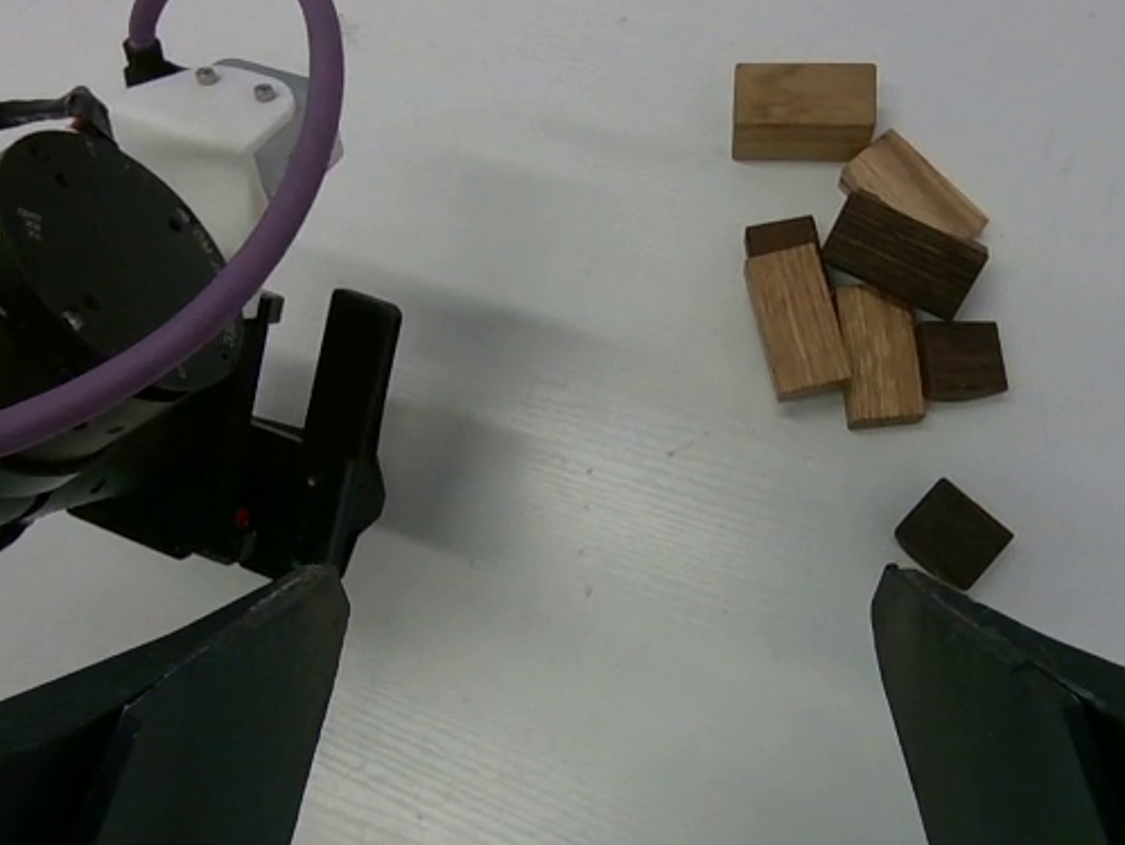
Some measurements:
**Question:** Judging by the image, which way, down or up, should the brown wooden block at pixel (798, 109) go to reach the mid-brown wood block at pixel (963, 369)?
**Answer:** down

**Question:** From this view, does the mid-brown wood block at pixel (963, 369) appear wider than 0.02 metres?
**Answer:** yes

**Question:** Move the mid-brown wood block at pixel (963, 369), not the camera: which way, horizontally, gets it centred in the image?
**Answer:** left

